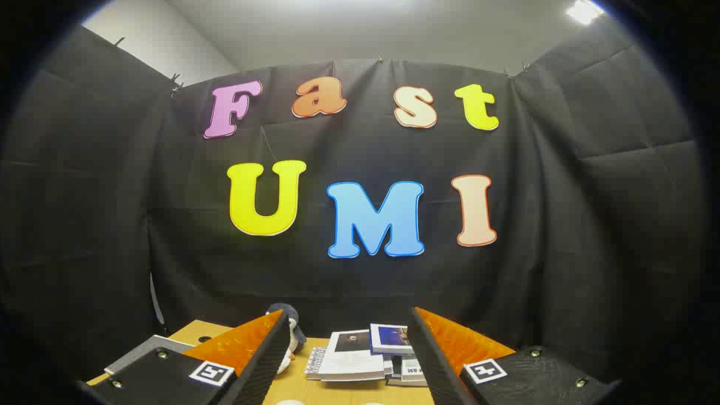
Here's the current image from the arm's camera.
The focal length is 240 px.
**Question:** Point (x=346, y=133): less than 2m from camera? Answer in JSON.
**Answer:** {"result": true}

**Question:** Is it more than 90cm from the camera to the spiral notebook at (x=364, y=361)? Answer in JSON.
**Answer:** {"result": false}

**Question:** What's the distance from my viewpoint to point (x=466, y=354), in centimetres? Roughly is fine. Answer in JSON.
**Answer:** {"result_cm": 8}

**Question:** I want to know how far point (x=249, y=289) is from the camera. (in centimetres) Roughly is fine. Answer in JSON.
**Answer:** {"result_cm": 79}

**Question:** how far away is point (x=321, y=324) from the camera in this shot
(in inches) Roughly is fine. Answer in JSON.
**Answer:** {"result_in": 30}

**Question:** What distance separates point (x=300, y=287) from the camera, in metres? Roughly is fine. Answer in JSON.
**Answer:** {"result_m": 0.79}

